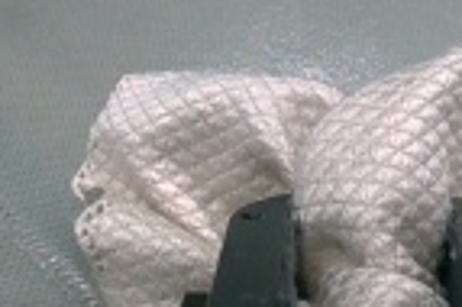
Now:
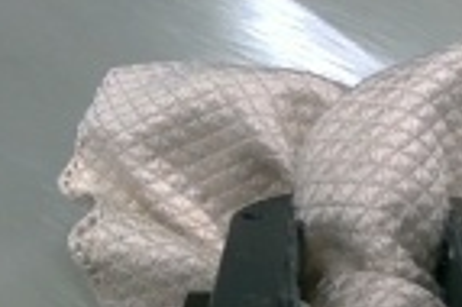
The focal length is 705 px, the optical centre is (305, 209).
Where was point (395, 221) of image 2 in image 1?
moved
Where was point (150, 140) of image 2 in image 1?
moved
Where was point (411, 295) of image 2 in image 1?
moved
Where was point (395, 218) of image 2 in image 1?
moved
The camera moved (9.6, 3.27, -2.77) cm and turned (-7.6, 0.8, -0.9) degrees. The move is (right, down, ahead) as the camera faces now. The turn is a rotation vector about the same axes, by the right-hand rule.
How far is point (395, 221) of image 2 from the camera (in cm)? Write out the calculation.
Same point in image 1: it moved, so can't triangulate
Depth by eye ≈ 12.5 cm
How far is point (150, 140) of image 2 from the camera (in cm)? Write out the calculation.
Same point in image 1: it moved, so can't triangulate
Depth by eye ≈ 17.6 cm
